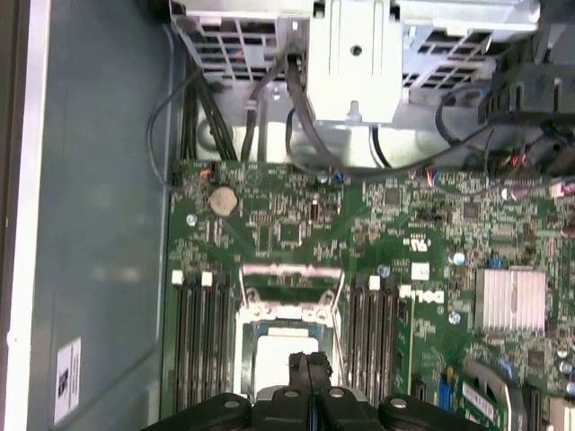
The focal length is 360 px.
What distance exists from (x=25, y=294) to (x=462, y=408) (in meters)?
0.250

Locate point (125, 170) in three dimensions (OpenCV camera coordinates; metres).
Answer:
(-0.088, -0.027, 0.194)

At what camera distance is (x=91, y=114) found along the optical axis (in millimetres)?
159

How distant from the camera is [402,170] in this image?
253mm

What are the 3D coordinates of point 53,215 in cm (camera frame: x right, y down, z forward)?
(-8.3, -0.1, 12.6)

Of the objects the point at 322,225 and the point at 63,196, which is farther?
the point at 322,225

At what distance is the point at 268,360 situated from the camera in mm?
250

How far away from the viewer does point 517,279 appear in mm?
251

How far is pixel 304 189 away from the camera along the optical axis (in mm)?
261

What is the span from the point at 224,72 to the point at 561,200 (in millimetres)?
264

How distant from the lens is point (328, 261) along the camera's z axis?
0.260 m

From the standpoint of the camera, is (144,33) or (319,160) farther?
(319,160)

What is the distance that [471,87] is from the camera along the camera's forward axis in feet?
0.830

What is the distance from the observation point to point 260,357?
250 millimetres

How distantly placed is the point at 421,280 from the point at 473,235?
50 millimetres

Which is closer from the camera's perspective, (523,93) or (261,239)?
(523,93)

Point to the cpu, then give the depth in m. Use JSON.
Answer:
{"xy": [279, 355], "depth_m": 0.249}

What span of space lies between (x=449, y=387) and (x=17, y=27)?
301 millimetres
